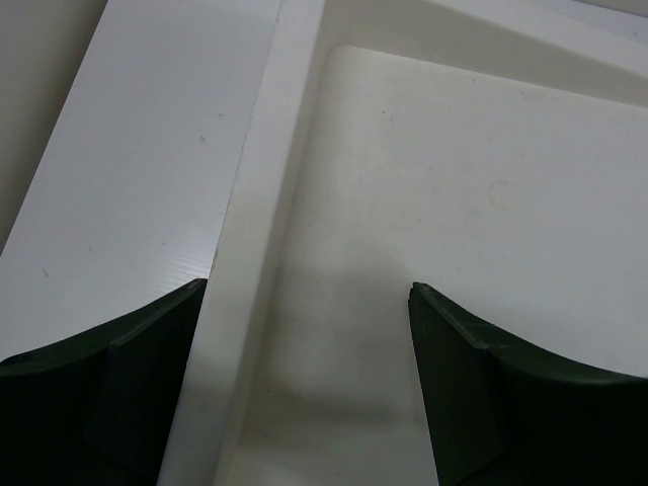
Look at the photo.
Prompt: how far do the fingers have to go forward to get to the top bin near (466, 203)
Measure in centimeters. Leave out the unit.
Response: 3.0

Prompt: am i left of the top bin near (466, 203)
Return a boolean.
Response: True

